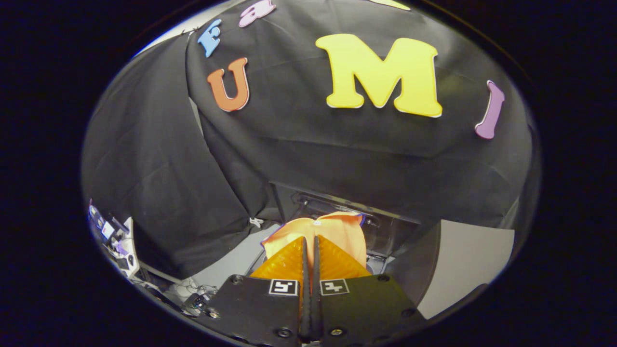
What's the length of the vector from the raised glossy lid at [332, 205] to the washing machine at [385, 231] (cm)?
15 centimetres

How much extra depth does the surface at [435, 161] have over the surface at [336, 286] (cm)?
39 centimetres

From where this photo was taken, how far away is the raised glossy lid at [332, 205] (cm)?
31 centimetres

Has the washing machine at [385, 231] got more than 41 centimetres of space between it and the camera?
no

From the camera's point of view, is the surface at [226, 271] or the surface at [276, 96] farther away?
the surface at [226, 271]

